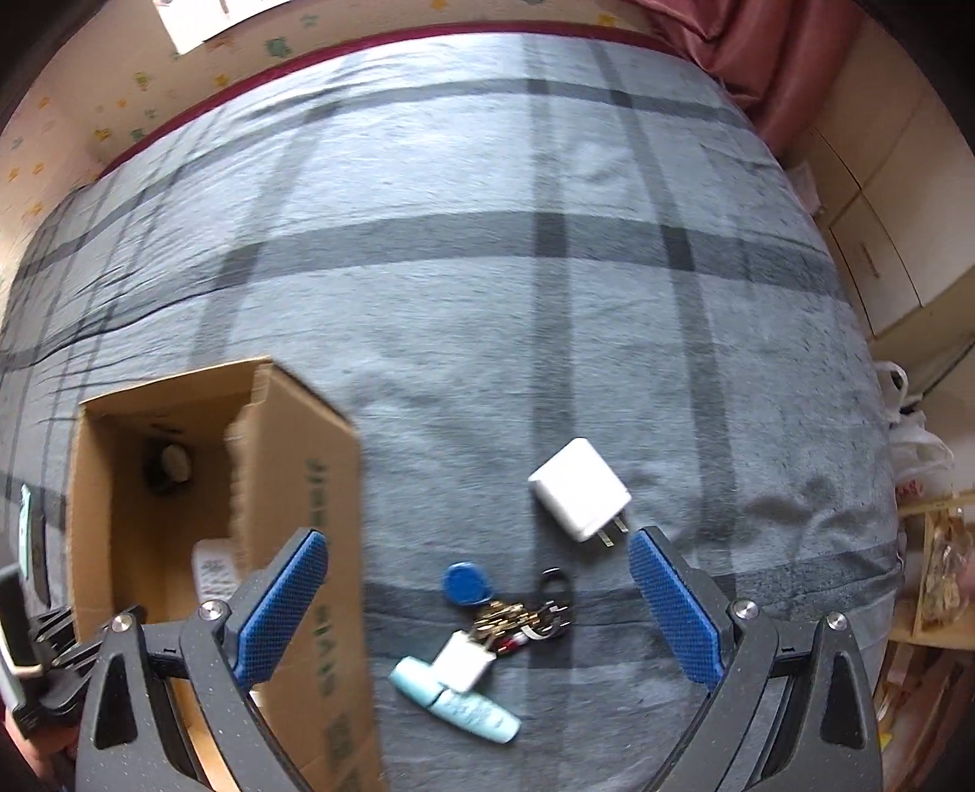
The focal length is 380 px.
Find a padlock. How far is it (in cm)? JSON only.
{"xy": [462, 661], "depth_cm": 19.1}
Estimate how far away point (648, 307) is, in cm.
25.8
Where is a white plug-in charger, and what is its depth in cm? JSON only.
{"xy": [577, 485], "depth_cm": 21.1}
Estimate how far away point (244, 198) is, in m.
0.336
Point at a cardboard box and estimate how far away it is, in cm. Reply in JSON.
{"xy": [275, 457], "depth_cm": 14.2}
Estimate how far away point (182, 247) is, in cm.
33.2
